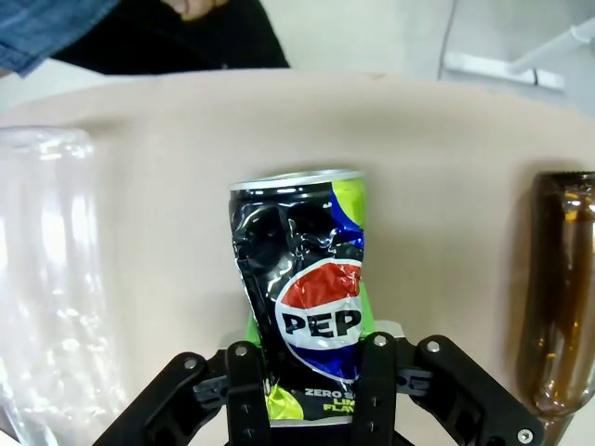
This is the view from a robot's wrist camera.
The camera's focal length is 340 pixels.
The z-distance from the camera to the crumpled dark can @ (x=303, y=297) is 11 centimeters.
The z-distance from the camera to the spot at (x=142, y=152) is 16 centimeters.
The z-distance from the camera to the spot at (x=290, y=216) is 11 centimeters.
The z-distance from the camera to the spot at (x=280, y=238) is 11 centimeters.
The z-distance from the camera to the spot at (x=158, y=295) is 17 centimeters.
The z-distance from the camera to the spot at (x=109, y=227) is 17 centimeters.
